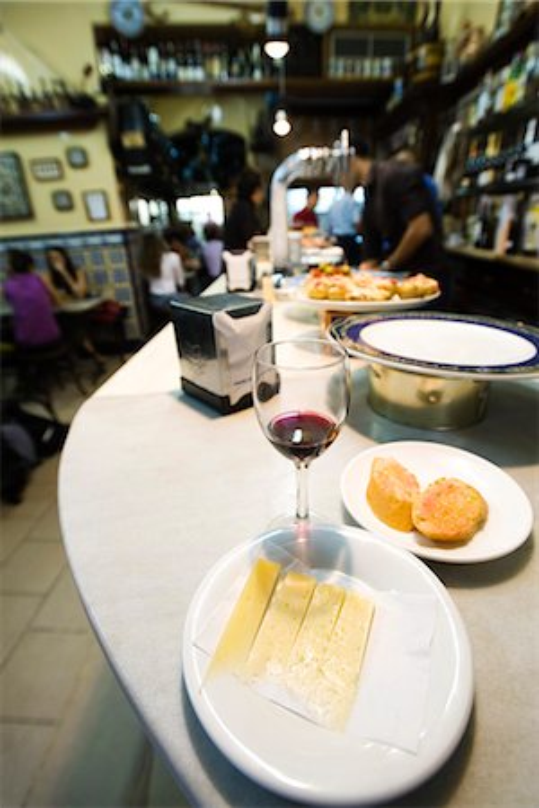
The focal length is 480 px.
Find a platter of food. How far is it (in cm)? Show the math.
Location: (345, 649)
Edge pixels: (202, 584), (453, 749)
Size in the image = √((453 - 202)² + (749 - 584)²) = 300 px
True size ≈ 18.0 cm
Depth = focal length × true size / size in the image = 480 × 18.0 / 300 = 28.8 cm
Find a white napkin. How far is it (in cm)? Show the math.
Location: (379, 668)
Edge pixels: (212, 614), (428, 683)
Size in the image = √((428 - 212)² + (683 - 614)²) = 227 px
True size ≈ 13.3 cm
Depth = focal length × true size / size in the image = 480 × 13.3 / 227 = 28.1 cm
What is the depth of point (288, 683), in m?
0.28
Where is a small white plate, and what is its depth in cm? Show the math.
Location: (299, 738)
Edge pixels: (230, 552), (410, 789)
Size in the image = √((410 - 230)² + (789 - 552)²) = 298 px
True size ≈ 15.8 cm
Depth = focal length × true size / size in the image = 480 × 15.8 / 298 = 25.4 cm
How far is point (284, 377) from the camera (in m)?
0.42
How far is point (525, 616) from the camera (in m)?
0.34
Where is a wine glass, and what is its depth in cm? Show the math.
Location: (300, 403)
Edge pixels: (300, 340), (302, 521)
Size in the image = √((302 - 300)² + (521 - 340)²) = 181 px
True size ≈ 15.9 cm
Depth = focal length × true size / size in the image = 480 × 15.9 / 181 = 42.2 cm
